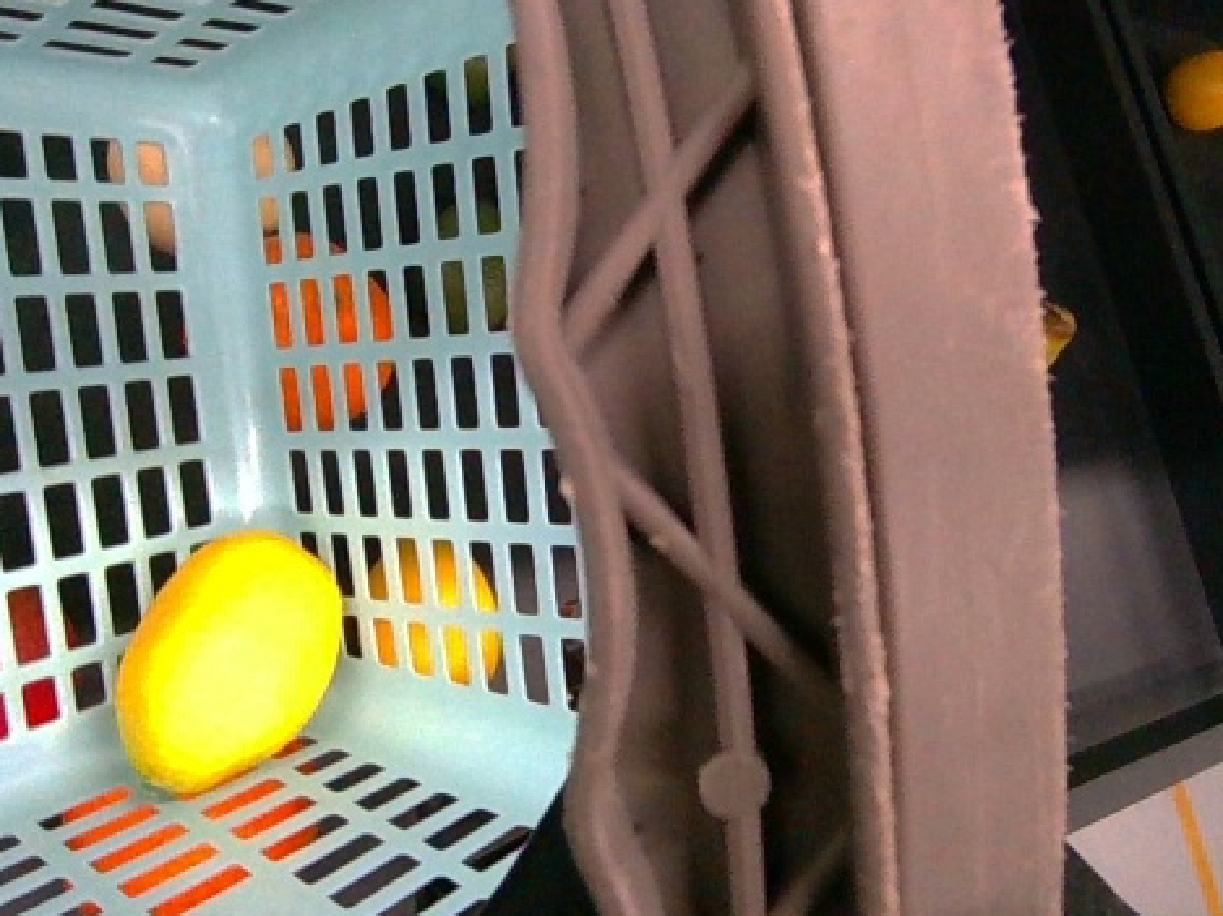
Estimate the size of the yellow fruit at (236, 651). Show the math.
Real size: about 7.4 cm
Opposite edges: (150, 782), (303, 552)
Size in pixels = sqrt((303 - 150)^2 + (782 - 552)^2) = 276 px
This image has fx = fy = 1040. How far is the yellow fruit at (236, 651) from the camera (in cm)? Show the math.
Distance = focal length * real size / size in pixels = 1040 * 7.4 / 276 = 27.9 cm
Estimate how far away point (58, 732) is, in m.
0.295
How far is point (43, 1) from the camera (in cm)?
25.3
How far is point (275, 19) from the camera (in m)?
0.284
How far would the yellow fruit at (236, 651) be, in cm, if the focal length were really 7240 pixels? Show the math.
Distance = focal length * real size / size in pixels = 7240 * 7.4 / 276 = 194.1 cm
